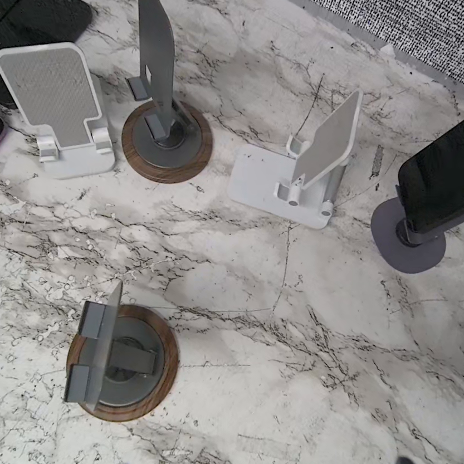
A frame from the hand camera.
Estimate the plain white stand at pixel <81, 159>'s real width, not how big it looks in the image. Answer in cm.

7.0 centimeters

Could you estimate how far the plain white stand at pixel <81, 159> is from the camera, in cm?

37.1 centimeters

